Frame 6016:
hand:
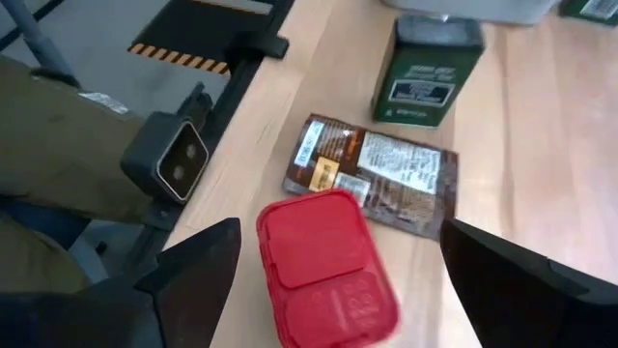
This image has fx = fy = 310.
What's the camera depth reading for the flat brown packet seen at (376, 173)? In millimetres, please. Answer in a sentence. Its depth is about 228 mm.
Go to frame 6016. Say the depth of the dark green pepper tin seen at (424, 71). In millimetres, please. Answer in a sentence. Its depth is about 215 mm.
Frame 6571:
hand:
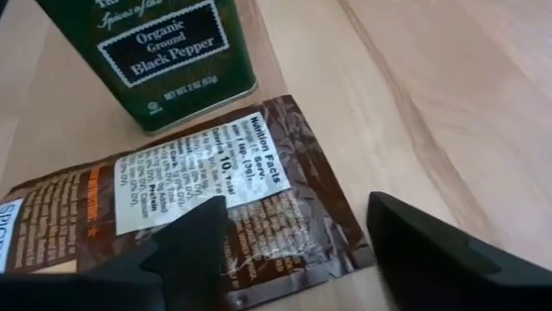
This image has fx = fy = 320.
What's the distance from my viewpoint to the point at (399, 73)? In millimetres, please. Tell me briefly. Approximately 121 mm.
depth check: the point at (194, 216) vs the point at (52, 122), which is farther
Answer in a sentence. The more distant is the point at (52, 122).
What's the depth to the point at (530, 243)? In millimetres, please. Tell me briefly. 86 mm.
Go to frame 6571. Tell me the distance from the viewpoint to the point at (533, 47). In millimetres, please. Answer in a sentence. I'd estimate 117 mm.
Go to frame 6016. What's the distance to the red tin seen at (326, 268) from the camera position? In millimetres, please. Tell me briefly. 125 mm or so.
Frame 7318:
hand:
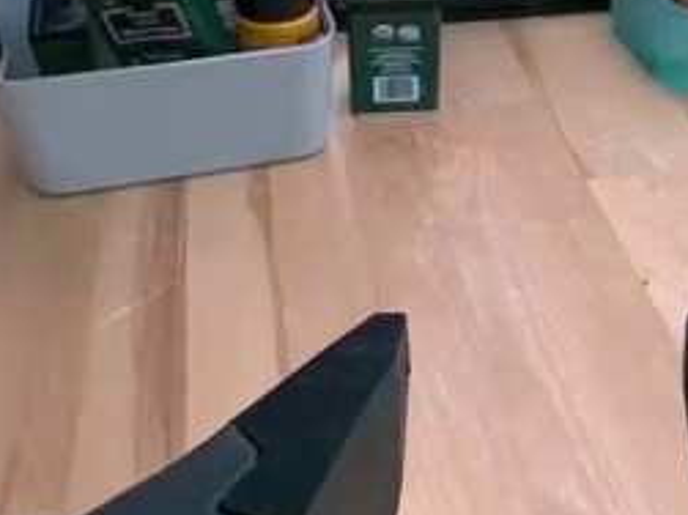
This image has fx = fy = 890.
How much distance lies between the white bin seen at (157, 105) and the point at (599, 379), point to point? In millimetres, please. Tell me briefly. About 283 mm, straight-line.
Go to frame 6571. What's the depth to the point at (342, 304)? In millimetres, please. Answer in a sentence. The depth is 85 mm.
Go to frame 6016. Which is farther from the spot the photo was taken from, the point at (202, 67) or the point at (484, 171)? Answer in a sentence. The point at (202, 67) lies farther out.
